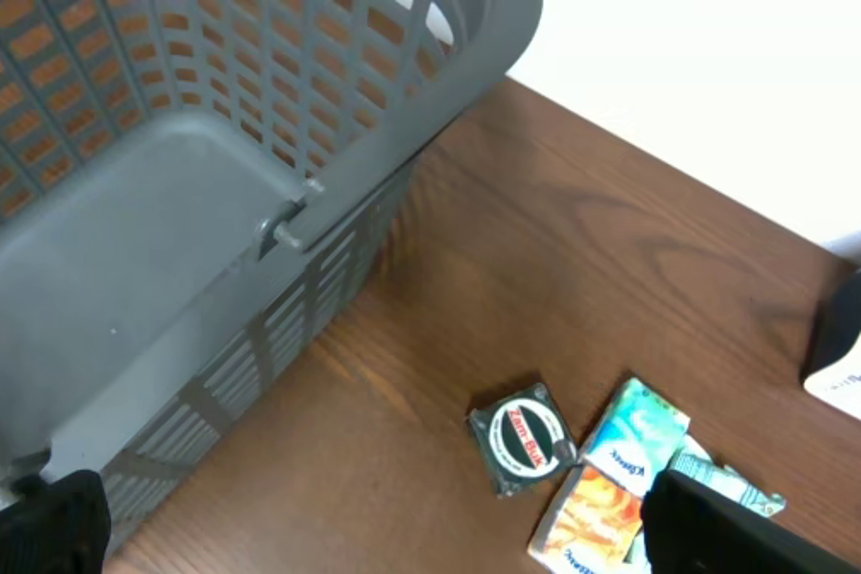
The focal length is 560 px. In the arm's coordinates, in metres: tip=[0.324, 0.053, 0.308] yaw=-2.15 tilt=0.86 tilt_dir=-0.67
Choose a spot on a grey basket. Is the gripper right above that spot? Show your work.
Grey basket: at (118, 164)
Where the gripper would land: (317, 534)
Offset right in the image ≈ -0.175 m
Offset up in the image ≈ 0.276 m
Image right, in the arm's axes = (cos(yaw), sin(yaw)) = (cos(-2.15), sin(-2.15)) = (-0.547, -0.837)
Image up, in the arm's axes = (-sin(yaw), cos(yaw)) = (0.837, -0.547)
Move = offset right · image right + offset up · image up = -0.175 · (-0.547, -0.837) + 0.276 · (0.837, -0.547) = (0.327, -0.004) m
Target = tip + move = (0.324, 0.053) + (0.327, -0.004) = (0.651, 0.049) m
Distance to move = √(0.327² + (-0.004)²) = 0.327 m
Lined up (within 0.02 m)? 0.327 ≥ 0.02, so no
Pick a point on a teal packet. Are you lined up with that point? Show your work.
Teal packet: at (634, 441)
Where the gripper would land: (317, 534)
Offset right in the image ≈ 0.224 m
Offset up in the image ≈ 0.064 m
Image right, in the arm's axes = (cos(yaw), sin(yaw)) = (cos(-2.15), sin(-2.15)) = (-0.547, -0.837)
Image up, in the arm's axes = (-sin(yaw), cos(yaw)) = (0.837, -0.547)
Move = offset right · image right + offset up · image up = 0.224 · (-0.547, -0.837) + 0.064 · (0.837, -0.547) = (-0.069, -0.222) m
Target = tip + move = (0.324, 0.053) + (-0.069, -0.222) = (0.255, -0.169) m
Distance to move = √((-0.069)² + (-0.222)²) = 0.232 m
Lined up (within 0.02 m)? 0.232 ≥ 0.02, so no
